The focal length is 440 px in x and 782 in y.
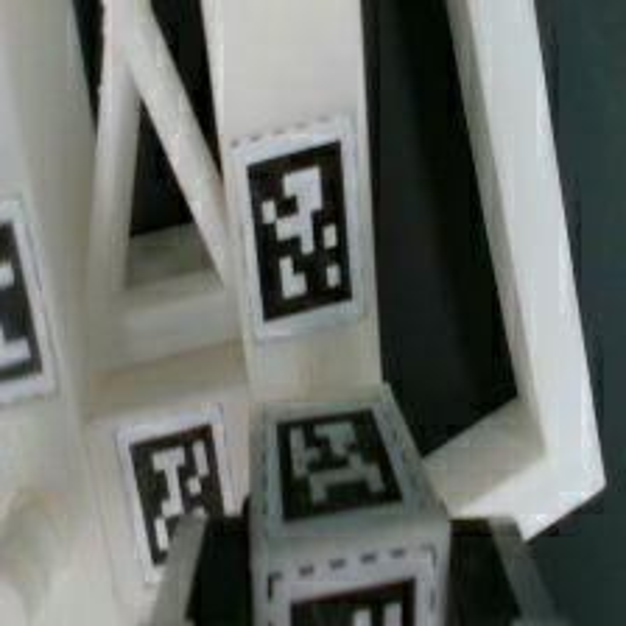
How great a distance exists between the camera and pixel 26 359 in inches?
4.01

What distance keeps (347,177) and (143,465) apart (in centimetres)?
6.3

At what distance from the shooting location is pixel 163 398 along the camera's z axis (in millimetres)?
106

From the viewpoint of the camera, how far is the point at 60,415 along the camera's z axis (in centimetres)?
10.5

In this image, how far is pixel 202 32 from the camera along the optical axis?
7.08 inches

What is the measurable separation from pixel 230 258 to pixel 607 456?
209 millimetres

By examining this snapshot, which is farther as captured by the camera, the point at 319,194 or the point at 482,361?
the point at 482,361

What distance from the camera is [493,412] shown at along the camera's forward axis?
0.216 m

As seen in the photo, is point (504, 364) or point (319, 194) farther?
point (504, 364)

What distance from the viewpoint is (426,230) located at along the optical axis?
19.7 centimetres

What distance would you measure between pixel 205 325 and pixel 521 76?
0.390 ft

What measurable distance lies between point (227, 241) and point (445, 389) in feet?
0.457

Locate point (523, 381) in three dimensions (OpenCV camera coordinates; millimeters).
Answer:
(90, 18, 194)

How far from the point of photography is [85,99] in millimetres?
118

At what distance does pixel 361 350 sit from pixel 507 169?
0.299ft

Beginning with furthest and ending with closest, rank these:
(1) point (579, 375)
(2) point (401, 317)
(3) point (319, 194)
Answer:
(2) point (401, 317) > (1) point (579, 375) > (3) point (319, 194)

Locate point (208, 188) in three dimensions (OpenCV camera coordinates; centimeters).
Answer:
(-2.6, -1.6, 10.4)

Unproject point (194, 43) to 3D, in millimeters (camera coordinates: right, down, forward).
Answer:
(-50, -61, 181)

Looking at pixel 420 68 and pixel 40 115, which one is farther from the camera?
pixel 420 68

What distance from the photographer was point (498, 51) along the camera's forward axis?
0.503 ft

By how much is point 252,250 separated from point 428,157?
115mm

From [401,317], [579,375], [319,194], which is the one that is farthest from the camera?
[401,317]

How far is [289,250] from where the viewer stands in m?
0.097
